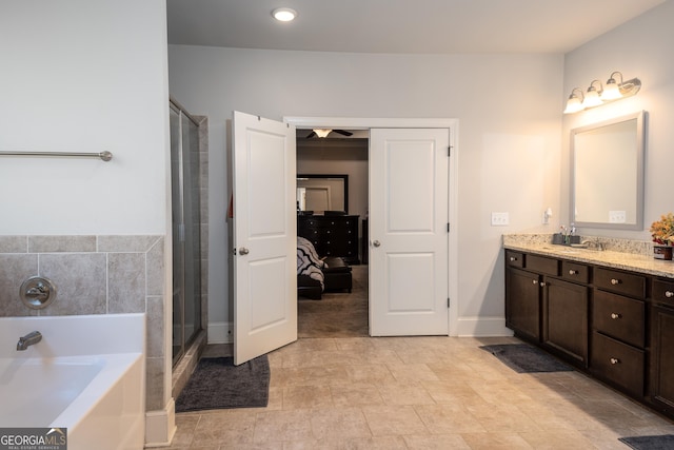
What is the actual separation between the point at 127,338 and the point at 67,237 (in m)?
0.60

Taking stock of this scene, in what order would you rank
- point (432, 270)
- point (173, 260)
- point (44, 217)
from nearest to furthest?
point (44, 217), point (173, 260), point (432, 270)

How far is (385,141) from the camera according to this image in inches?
147

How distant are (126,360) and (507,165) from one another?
3.49m

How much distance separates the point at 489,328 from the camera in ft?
12.6

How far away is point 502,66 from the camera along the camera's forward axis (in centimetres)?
378

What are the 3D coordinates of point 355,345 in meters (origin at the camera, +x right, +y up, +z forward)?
(0.17, -1.08, 3.57)

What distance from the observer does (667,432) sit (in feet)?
7.02

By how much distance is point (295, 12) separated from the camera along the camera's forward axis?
2930 millimetres

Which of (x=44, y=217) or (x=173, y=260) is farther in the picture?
(x=173, y=260)

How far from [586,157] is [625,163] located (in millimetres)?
438

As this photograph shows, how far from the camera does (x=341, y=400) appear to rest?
2514 mm

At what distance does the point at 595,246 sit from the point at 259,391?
3.00 meters

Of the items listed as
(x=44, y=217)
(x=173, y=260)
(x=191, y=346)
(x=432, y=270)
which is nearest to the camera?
(x=44, y=217)

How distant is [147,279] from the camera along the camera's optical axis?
2.07 metres

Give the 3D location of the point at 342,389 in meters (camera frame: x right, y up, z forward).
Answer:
(0.04, -1.11, 2.68)

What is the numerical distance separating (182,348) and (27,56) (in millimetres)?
2039

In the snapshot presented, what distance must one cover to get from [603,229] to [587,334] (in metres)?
1.08

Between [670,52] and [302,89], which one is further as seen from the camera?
[302,89]

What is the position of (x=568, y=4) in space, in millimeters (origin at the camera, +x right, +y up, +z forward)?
(1655, 1576, 2838)

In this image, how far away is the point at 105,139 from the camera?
2047 mm

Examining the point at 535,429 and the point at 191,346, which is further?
the point at 191,346

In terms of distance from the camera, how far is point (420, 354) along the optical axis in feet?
11.0
